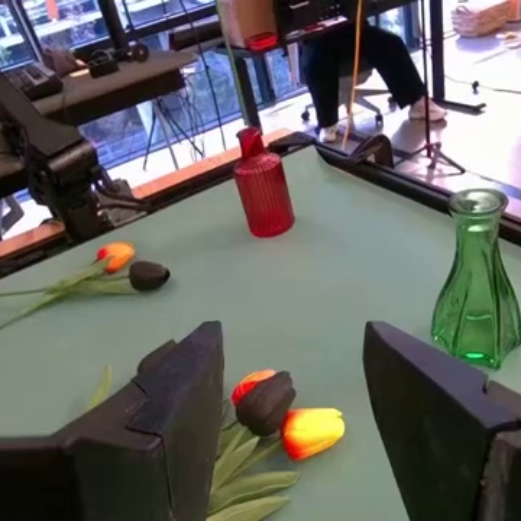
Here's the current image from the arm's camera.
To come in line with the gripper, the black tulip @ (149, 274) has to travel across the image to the right.
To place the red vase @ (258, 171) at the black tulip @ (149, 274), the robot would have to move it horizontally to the left in the image.
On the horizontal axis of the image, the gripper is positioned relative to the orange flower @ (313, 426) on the left.
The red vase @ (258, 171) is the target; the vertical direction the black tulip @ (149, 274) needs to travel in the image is up.
